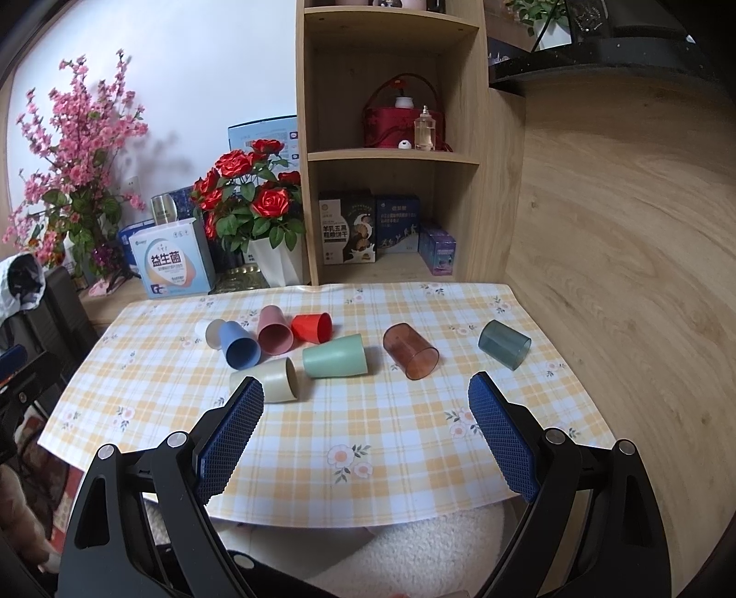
Depth of the point at (x=443, y=150) from the viewer? Use millimetres. Just the number.
Answer:
712
Need the closer of the point at (x=178, y=362) and the point at (x=382, y=142) to the camera.
Answer:
point at (x=178, y=362)
Let me know the depth of the point at (x=336, y=286). Use millimetres. Just the number.
Answer:
753
The point at (x=578, y=298) or the point at (x=495, y=191): which one is nearer the camera?
Answer:
point at (x=578, y=298)
Let me know the depth of the point at (x=561, y=410). Use millimetres. Just the number.
Answer:
399
